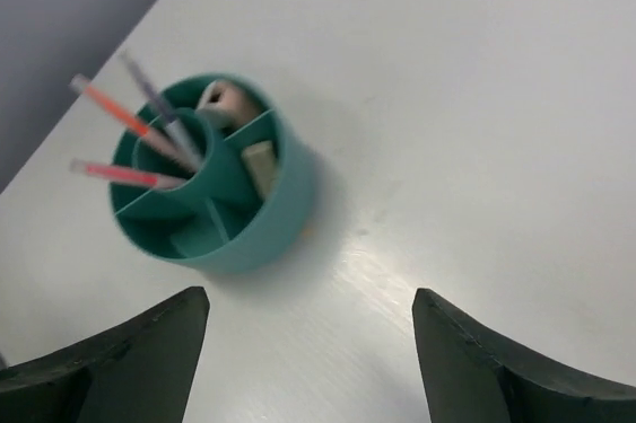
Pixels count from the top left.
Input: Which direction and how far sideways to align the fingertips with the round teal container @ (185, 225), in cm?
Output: Around 12.0 centimetres left.
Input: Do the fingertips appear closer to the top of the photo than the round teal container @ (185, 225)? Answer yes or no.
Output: No.
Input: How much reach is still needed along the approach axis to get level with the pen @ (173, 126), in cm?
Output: Estimated 18.2 centimetres.
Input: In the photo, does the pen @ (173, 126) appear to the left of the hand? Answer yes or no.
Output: Yes
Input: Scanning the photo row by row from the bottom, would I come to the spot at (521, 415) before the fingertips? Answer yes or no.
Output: Yes.
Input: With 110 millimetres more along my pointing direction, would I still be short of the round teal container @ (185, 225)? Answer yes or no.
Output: Yes
